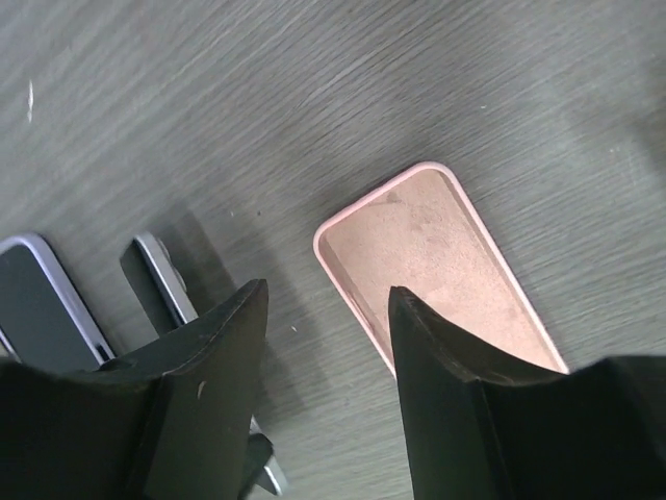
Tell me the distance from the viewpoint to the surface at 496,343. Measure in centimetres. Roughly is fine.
~22 cm
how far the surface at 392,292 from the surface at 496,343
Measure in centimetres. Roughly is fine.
~11 cm
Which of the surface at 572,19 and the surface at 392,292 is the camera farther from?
the surface at 572,19
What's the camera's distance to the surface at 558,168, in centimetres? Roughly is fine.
~19 cm
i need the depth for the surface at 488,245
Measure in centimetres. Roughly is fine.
~20 cm
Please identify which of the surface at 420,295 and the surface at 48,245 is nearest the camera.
the surface at 420,295
